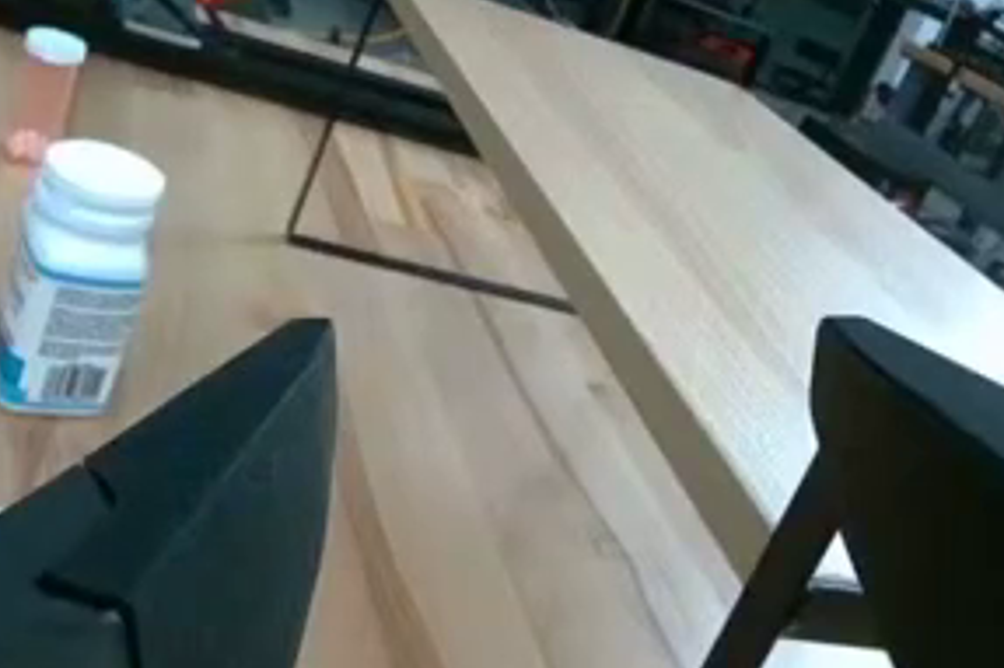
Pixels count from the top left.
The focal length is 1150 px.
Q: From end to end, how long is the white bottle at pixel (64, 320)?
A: 9.0 cm
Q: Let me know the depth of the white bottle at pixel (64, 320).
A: 36.4 cm
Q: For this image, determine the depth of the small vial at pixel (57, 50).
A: 53.1 cm
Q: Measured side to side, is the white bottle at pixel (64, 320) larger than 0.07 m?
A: no
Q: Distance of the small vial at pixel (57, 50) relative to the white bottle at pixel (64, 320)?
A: 20.9 cm
